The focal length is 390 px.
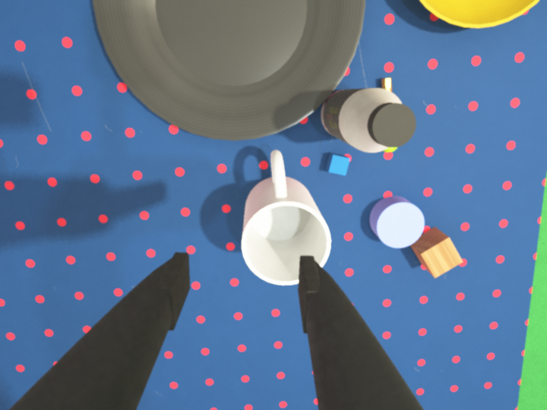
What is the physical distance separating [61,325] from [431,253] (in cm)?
43.8

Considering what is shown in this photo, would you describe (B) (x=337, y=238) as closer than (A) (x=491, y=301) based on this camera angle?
Yes

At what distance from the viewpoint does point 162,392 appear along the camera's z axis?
0.50 meters

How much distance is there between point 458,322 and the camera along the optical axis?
1.614 ft

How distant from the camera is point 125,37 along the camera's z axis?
37.3 centimetres

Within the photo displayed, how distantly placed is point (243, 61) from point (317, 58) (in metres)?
0.07

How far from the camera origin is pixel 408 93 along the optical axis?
41.2 centimetres

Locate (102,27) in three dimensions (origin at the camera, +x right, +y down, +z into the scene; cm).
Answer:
(-16.0, -16.7, 36.7)

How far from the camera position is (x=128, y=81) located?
1.248 feet

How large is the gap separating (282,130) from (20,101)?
0.27 m

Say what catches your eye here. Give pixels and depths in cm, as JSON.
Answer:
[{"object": "bottle", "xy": [368, 118], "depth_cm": 27.5}, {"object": "plate", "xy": [231, 59], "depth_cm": 39.1}, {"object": "mug", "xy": [282, 227], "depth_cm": 44.3}, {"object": "cylinder", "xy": [396, 222], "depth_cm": 42.1}, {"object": "block", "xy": [337, 163], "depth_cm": 41.0}]

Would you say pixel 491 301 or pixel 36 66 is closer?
pixel 36 66

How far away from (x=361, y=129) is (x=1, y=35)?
359 mm

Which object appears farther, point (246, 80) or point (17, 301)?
point (17, 301)

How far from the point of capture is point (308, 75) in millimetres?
392

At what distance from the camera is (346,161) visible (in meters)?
0.41

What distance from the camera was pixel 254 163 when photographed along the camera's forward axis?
0.42m

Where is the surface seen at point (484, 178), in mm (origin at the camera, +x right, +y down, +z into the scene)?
(239, -31, 441)
